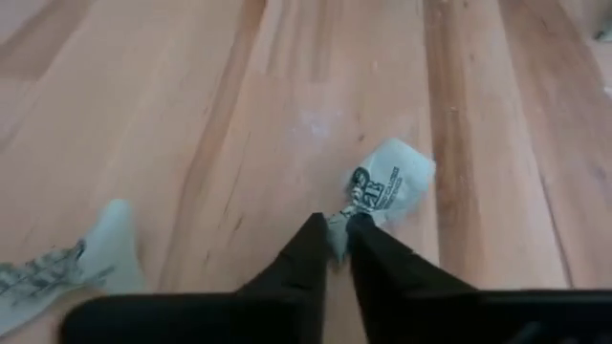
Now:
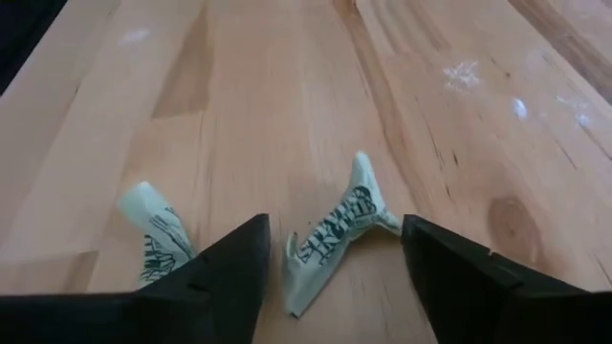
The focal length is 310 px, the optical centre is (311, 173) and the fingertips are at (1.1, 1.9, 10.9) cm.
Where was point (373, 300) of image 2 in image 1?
out of view
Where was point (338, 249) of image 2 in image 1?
[42, 296]
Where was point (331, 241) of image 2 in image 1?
[24, 287]
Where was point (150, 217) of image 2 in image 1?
out of view
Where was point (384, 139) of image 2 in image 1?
[186, 172]
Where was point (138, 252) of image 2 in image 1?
out of view
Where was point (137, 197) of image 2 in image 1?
out of view
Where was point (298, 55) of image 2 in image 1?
[169, 46]
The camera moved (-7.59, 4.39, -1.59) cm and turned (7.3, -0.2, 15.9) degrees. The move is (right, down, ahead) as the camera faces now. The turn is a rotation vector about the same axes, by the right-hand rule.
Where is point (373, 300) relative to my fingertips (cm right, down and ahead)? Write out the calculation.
Same point in image 1: out of view, so can't triangulate
Depth ≈ 9.8 cm
Right of the camera = (x - centre x) * depth / focal length = (373 - 311) * 9.8 / 310 = 2.0 cm
Down from the camera = (y - centre y) * depth / focal length = (300 - 173) * 9.8 / 310 = 4.0 cm
From the fingertips = (right, down, depth) - fingertips = (2.0, 4.0, 9.8) - (1.1, 1.9, 10.9) = (0.9, 2.1, -1.1) cm
If I closed now, would that point be between the fingertips? maybe
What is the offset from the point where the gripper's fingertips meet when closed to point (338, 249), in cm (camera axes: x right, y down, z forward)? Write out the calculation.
Same point in image 1: (42, 296)
Lens distortion: small
With the camera's turn undone = (42, 296) rotated by (-7.3, 0.2, -15.9) degrees = (76, 420)
Parallax in x = 76 - 338 = -262 px
Pixels from centre = 76 - 311 = -235 px
Depth = (focal length * move right - pixels from centre * move ahead) / parallax = (310 * (-7.59) - (-235) * (-1.59)) / (-262) = (-2352.9 - 373.65) / (-262) = -2726.55 / (-262) = 10.4 cm
Right of the camera = (x - centre x) * depth / focal length = (338 - 311) * 10.4 / 310 = 0.9 cm
Down from the camera = (y - centre y) * depth / focal length = (249 - 173) * 10.4 / 310 = 2.5 cm
From the fingertips = (right, down, depth) - fingertips = (0.9, 2.5, 10.4) - (1.1, 1.9, 10.9) = (-0.2, 0.6, -0.5) cm
If I closed now, would that point be between the fingertips? yes
